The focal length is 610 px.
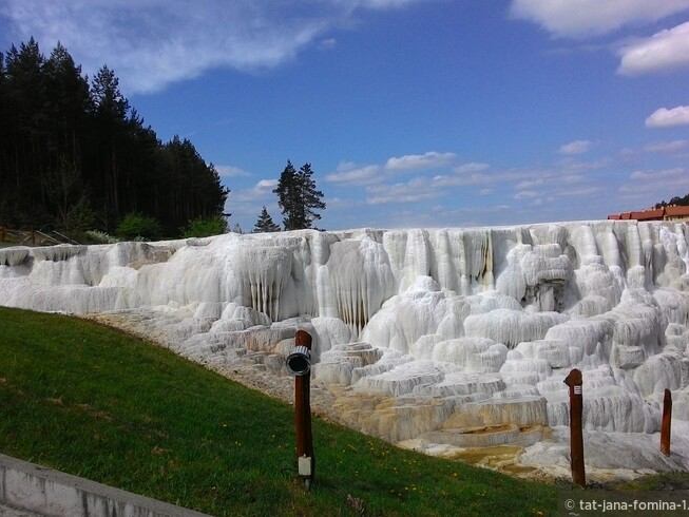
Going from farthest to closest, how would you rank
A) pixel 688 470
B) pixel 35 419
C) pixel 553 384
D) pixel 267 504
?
pixel 553 384 → pixel 688 470 → pixel 35 419 → pixel 267 504

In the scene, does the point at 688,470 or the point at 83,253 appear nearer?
the point at 688,470

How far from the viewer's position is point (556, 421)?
1377 cm

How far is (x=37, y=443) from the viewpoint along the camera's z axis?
18.7 feet

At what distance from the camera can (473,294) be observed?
17944 mm

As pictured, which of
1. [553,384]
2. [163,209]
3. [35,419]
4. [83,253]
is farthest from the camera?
[163,209]

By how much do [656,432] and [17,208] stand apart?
40648mm

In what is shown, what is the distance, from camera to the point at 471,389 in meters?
14.1

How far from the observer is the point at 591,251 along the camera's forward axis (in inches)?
760

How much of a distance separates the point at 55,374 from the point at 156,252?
10439 millimetres

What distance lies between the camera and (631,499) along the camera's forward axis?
30.5 ft

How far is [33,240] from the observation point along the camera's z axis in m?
27.8

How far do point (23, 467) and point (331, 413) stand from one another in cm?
852

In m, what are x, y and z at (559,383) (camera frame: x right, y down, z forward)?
(5.19, 3.02, 15.13)

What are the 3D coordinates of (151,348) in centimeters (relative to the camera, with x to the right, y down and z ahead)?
(-422, 197, 1310)

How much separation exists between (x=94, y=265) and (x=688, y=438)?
643 inches

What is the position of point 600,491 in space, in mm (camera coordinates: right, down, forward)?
(3939, 3588, 9684)

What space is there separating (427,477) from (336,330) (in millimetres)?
8730

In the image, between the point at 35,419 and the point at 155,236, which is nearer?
the point at 35,419

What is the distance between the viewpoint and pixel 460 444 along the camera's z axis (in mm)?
12446

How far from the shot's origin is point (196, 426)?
757cm

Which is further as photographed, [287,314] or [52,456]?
[287,314]

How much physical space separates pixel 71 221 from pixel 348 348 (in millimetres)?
26633
